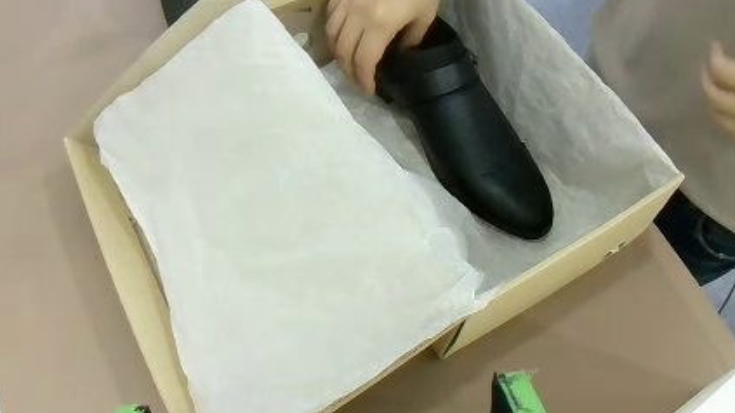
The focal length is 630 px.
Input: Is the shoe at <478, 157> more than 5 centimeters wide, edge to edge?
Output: Yes
